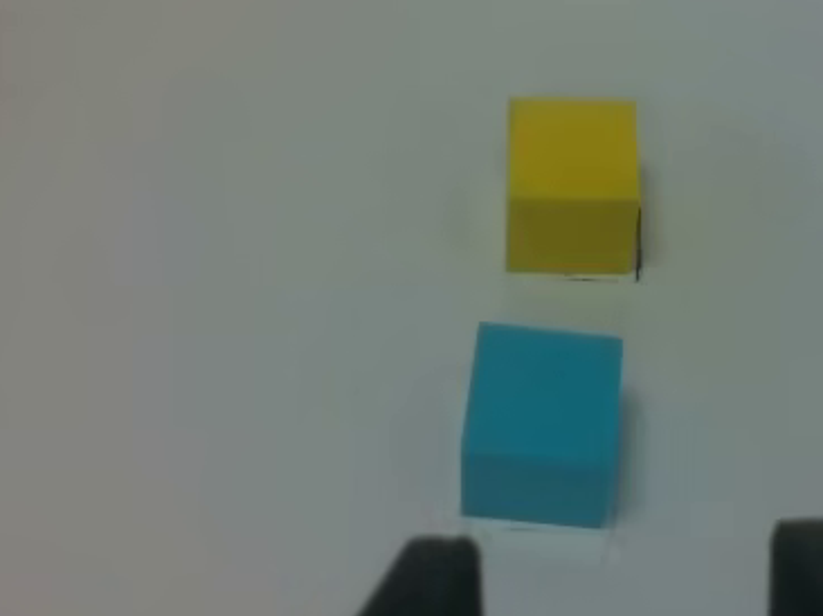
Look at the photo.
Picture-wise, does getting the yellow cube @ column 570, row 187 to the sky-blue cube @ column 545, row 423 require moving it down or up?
Down
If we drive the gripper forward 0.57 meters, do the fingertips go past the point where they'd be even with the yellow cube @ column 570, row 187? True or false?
True
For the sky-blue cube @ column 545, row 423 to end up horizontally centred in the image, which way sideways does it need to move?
Left
